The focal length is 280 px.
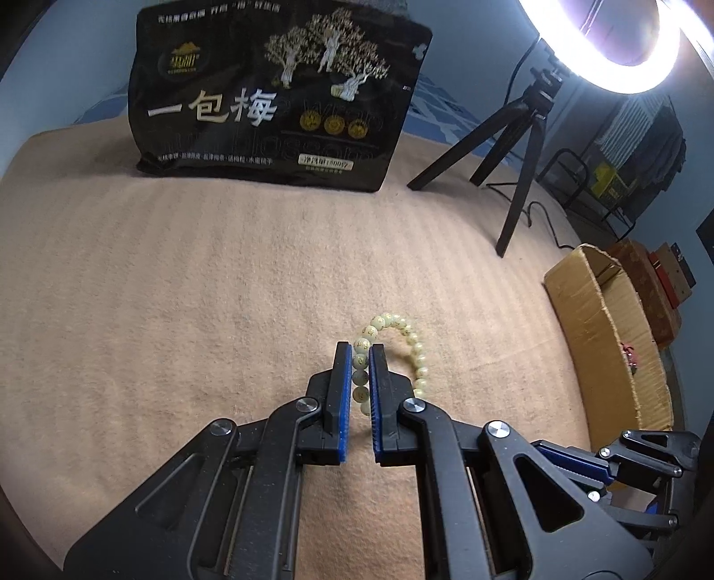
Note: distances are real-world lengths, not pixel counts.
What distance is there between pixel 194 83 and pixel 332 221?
167 mm

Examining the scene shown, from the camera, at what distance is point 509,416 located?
0.16 metres

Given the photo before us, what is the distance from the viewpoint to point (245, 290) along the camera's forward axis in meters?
0.15

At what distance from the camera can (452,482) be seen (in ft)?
0.15

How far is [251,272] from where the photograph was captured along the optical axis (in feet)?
0.54

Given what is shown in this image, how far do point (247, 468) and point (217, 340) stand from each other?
85 millimetres

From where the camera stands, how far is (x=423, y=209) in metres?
0.26

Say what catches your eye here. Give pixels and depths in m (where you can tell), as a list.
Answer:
- pale green bead bracelet (413, 346)
- tan blanket (201, 277): 0.150 m

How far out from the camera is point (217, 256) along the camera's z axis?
16.2 centimetres

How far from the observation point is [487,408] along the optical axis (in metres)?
0.16

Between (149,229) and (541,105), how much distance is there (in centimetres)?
35.5

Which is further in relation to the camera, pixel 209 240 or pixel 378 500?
pixel 209 240

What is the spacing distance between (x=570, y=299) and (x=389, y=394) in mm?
246

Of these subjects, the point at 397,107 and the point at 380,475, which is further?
the point at 397,107

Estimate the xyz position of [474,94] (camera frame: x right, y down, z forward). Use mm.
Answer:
(706, -1135, 1278)

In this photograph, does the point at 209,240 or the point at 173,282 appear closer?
the point at 173,282

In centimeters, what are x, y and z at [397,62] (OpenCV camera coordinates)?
(3.2, -17.5, 16.7)

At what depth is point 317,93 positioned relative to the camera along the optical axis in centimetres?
17.8
